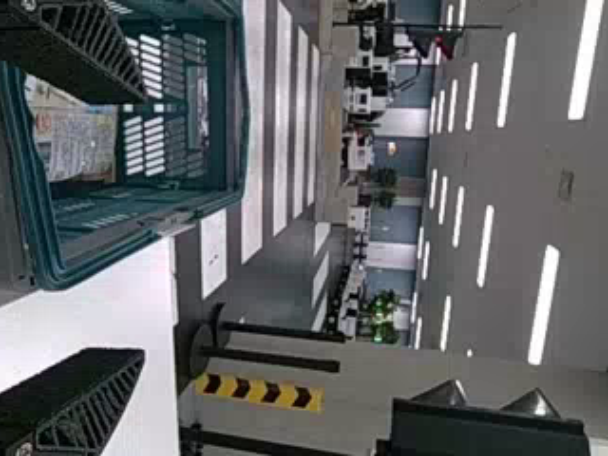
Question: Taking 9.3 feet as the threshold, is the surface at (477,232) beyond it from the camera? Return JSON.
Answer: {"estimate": true}

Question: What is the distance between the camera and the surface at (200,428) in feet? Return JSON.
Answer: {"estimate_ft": 8.5}

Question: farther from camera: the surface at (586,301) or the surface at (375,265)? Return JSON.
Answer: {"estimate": "surface at (375,265)"}

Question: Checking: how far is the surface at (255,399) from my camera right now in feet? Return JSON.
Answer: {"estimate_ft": 8.0}

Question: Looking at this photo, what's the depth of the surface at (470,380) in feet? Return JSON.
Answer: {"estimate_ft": 8.7}

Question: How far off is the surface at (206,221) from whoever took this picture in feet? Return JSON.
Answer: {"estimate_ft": 8.4}

